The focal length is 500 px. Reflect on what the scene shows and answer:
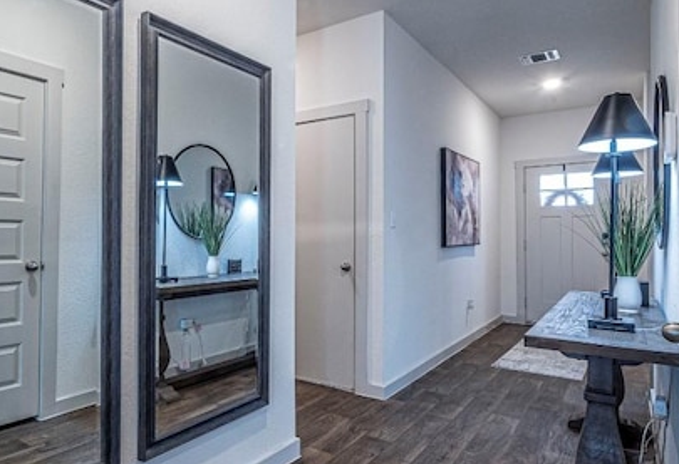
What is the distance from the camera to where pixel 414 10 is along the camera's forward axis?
3.51 m

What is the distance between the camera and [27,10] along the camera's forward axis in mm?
1283

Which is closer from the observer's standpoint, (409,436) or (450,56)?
(409,436)

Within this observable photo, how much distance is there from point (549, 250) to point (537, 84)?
208 centimetres

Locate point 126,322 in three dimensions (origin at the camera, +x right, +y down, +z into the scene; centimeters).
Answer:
(-71, 30, 156)

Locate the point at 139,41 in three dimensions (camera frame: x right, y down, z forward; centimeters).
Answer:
(-68, -65, 162)

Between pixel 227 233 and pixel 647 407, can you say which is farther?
pixel 647 407

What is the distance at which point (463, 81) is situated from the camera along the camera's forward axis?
16.8 feet

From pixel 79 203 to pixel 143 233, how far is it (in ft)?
0.81

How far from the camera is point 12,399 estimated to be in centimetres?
127

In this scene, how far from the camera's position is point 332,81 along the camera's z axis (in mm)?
3675

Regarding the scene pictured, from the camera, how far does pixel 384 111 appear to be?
351cm

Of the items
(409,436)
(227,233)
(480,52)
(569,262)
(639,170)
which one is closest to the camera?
(227,233)

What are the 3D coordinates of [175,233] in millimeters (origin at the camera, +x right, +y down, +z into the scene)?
(-610, 7, 1765)

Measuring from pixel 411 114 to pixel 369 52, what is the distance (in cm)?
67

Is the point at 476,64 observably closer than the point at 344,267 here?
No

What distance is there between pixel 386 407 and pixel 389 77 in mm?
2230

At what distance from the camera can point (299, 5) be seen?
3338 mm

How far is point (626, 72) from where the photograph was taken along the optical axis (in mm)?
5012

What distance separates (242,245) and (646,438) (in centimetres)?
240

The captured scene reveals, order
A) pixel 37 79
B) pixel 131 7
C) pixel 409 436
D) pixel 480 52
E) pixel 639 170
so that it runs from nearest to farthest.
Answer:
pixel 37 79 → pixel 131 7 → pixel 409 436 → pixel 639 170 → pixel 480 52

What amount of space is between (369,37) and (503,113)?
3428 millimetres

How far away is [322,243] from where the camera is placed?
3700 mm
